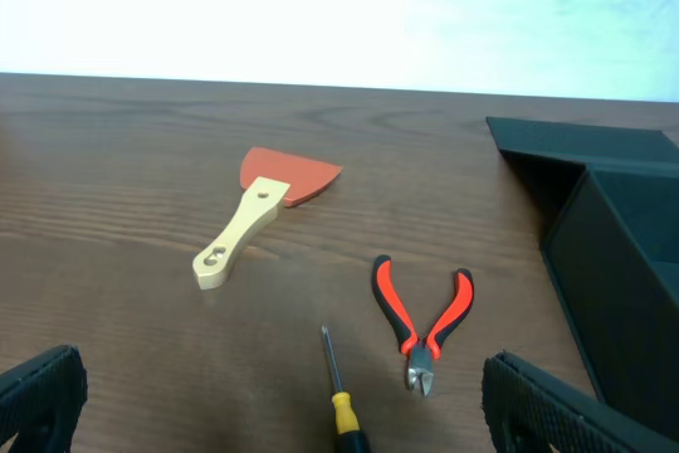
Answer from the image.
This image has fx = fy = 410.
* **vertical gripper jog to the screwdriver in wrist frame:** Down 11.8cm.
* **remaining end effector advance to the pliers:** 12.3cm.
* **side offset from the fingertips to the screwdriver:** Right 3.5cm.
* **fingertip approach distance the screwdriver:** 8.0cm.
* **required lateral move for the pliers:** Right.
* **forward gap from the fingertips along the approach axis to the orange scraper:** 29.7cm.
